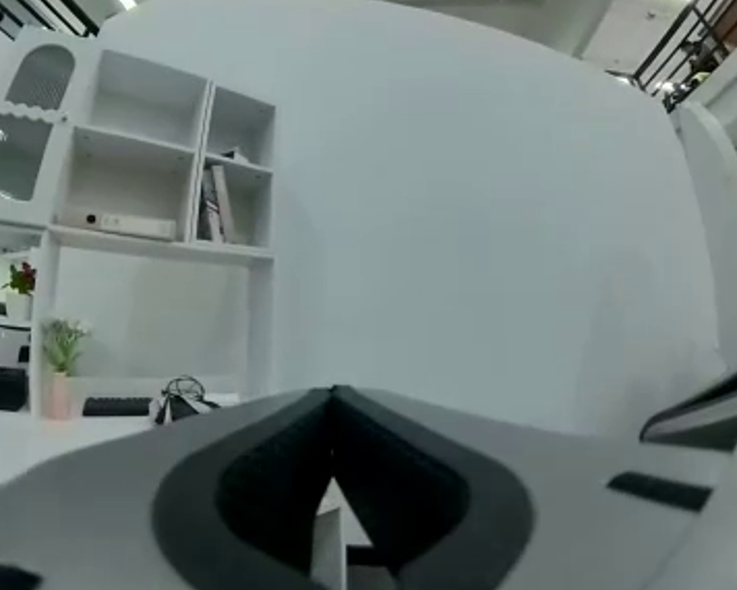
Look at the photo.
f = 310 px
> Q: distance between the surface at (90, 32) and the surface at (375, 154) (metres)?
around 3.134m
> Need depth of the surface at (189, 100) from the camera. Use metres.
around 0.936m
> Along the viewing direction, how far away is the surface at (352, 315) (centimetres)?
around 124.0cm
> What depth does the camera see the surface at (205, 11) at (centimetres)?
around 145.4cm
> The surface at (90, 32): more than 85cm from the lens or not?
yep
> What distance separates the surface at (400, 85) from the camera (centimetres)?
around 130.6cm
